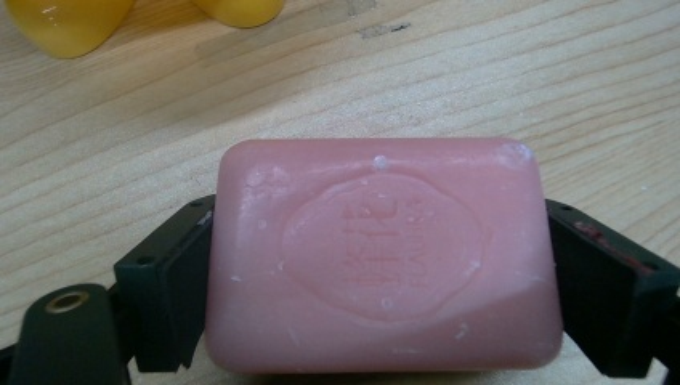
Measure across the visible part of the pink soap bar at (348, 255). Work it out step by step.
True span ≈ 7.2 cm
Edges: (212, 255), (550, 255)
Span in the image = 550 - 212 = 338 px
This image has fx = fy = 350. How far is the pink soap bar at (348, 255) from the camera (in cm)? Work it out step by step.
Depth = focal length * true span / span in the image = 350 * 7.2 / 338 = 7.5 cm
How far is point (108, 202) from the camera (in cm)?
10.6
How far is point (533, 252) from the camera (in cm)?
7.3
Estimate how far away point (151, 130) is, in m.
0.112
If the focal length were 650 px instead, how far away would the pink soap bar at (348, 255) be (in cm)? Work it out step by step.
Depth = focal length * true span / span in the image = 650 * 7.2 / 338 = 13.8 cm
